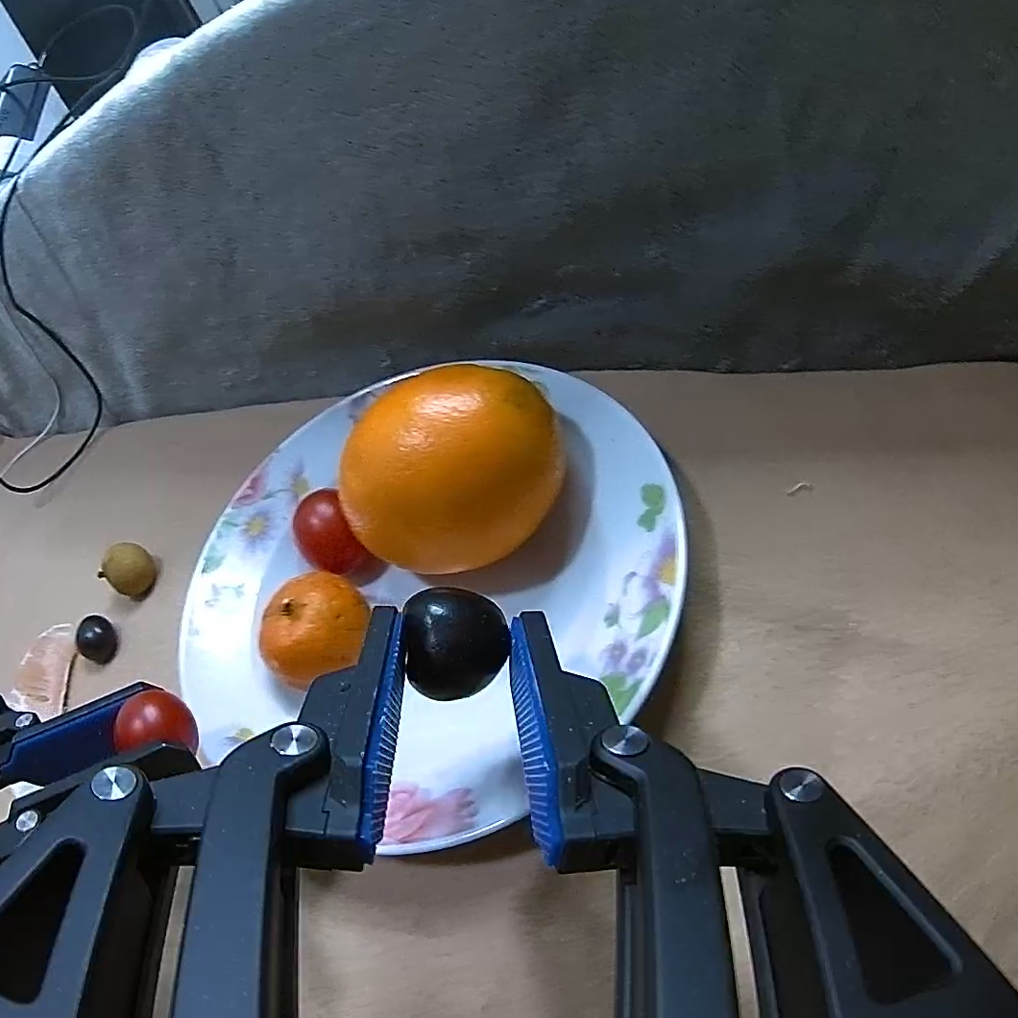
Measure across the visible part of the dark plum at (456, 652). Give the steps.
Physical size ≈ 2.4 cm
Endpoints: (456, 589), (456, 700)
Size in the image = 700 - 589 = 111 px
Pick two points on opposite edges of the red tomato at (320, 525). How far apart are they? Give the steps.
Physical size ≈ 3.2 cm
Endpoints: (305, 497), (346, 573)
Size in the image = √((346 - 305)² + (573 - 497)²) = 86 px
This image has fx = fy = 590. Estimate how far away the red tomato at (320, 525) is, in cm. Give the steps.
Depth = focal length · physical size / size in the image = 590 · 3.2 / 86 = 22.0 cm
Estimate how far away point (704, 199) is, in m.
0.163
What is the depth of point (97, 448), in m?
0.383
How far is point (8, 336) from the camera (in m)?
0.333
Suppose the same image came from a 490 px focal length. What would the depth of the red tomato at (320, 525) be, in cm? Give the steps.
Depth = focal length · physical size / size in the image = 490 · 3.2 / 86 = 18.2 cm
